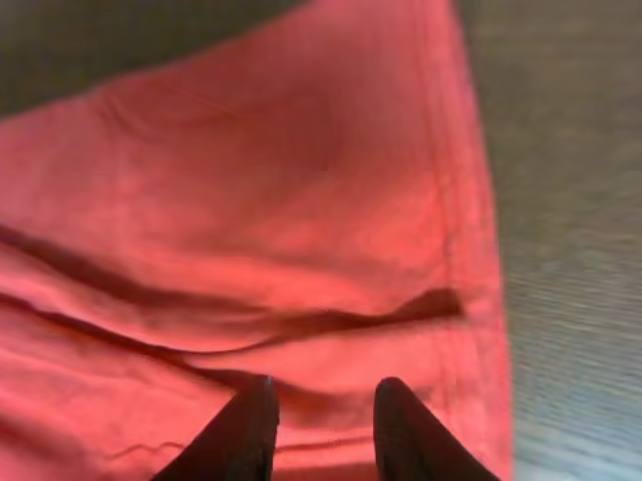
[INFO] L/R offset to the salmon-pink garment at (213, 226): left: 59 millimetres
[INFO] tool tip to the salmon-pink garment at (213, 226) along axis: 137 millimetres
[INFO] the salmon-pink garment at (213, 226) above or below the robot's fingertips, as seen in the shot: above
